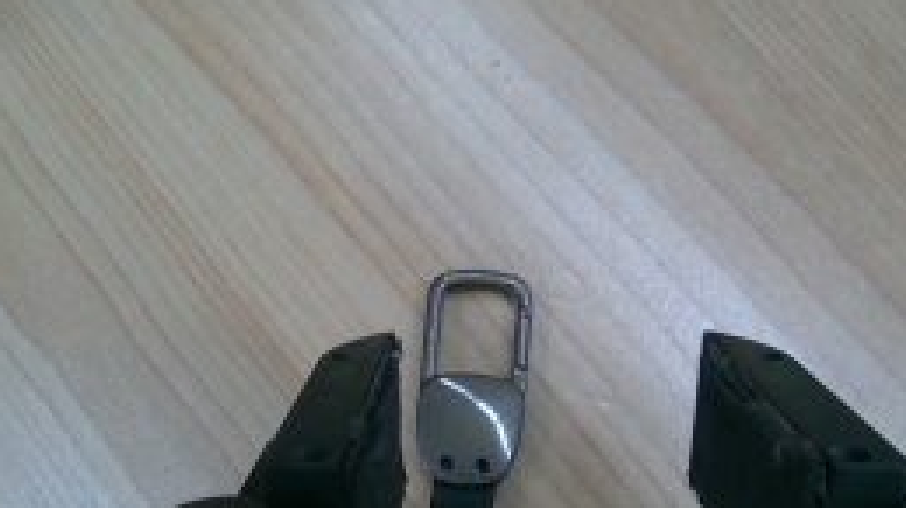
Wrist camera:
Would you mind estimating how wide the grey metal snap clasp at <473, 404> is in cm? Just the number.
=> 2.1
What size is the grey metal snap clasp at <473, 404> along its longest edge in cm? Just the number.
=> 4.2
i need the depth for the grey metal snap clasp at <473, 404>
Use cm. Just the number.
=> 14.5
